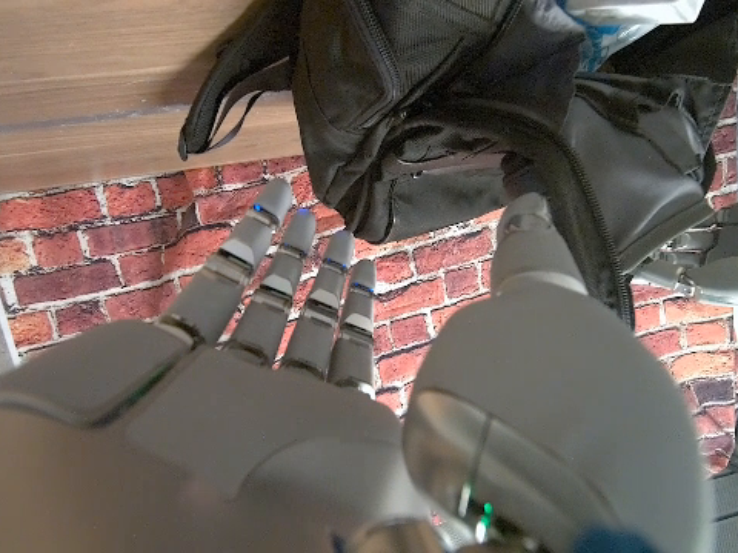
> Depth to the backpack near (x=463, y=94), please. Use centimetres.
22 cm
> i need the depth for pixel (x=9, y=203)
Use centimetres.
62 cm
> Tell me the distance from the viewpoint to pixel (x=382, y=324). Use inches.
30 in
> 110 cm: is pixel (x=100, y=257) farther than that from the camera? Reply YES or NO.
NO
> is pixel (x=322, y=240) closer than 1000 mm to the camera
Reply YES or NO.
YES
